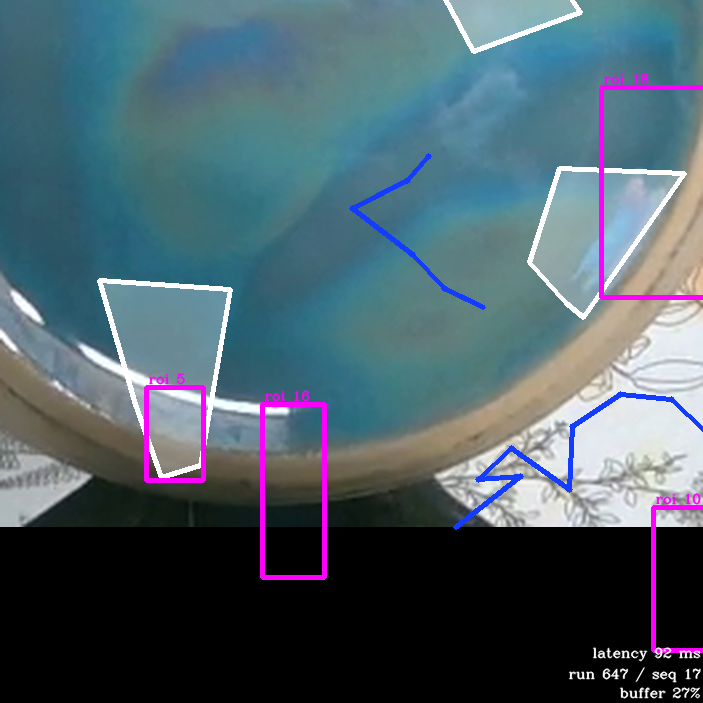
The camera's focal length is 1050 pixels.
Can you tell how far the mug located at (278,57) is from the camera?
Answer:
8.2 cm
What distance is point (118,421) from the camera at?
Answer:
9.0 cm
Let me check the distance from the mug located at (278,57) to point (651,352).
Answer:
17.9 cm
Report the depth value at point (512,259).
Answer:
9.2 cm
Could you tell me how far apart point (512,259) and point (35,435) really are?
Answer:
4.5 cm
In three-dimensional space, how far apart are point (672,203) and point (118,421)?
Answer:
5.2 cm
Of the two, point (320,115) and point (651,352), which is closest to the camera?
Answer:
point (320,115)
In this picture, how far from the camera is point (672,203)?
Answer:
9.3 cm
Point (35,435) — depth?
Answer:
9.1 cm
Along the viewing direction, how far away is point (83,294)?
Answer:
8.6 cm
